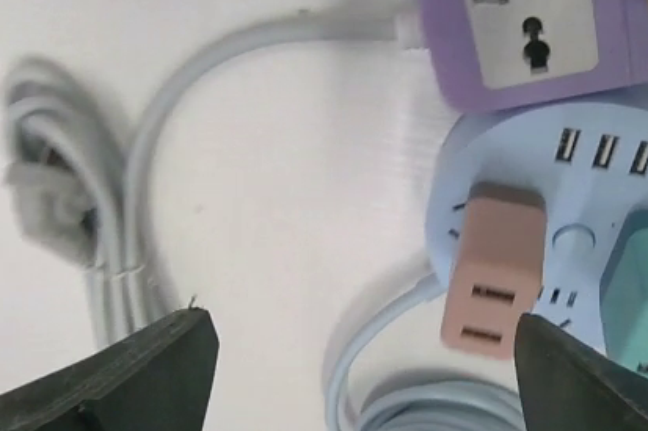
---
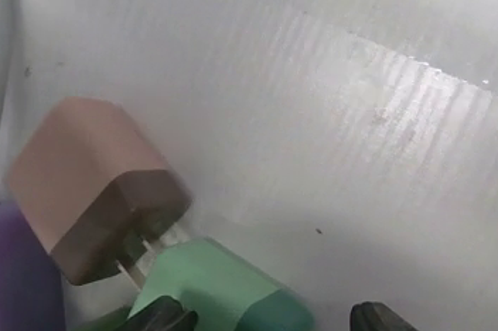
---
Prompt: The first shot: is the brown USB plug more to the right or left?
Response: right

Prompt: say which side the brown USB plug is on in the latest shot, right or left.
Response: left

